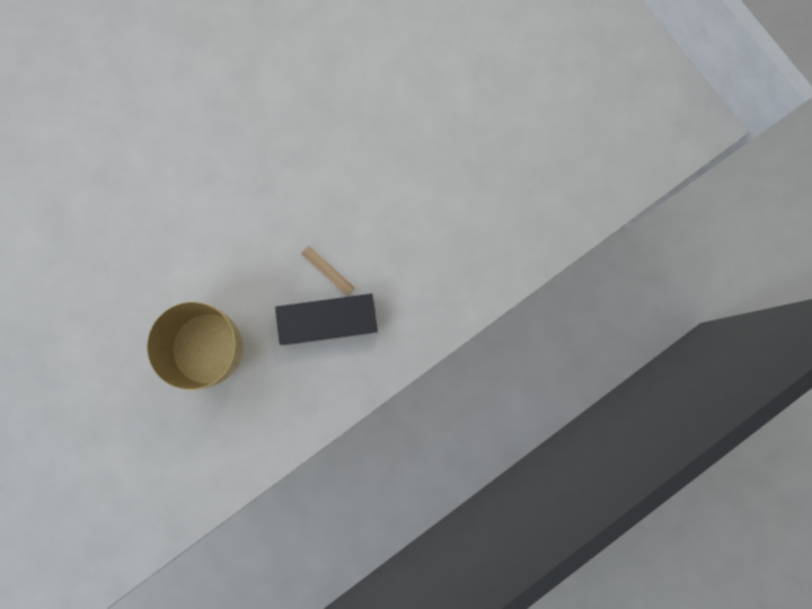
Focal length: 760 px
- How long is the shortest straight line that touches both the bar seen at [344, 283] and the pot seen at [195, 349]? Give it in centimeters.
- 14 cm
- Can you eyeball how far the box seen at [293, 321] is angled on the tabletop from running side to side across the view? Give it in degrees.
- 8 deg
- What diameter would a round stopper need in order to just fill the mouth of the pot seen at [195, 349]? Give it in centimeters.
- 12 cm
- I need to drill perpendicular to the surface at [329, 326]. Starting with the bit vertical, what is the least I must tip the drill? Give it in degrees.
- 0 deg
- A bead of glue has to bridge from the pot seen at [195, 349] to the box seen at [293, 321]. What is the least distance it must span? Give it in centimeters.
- 5 cm
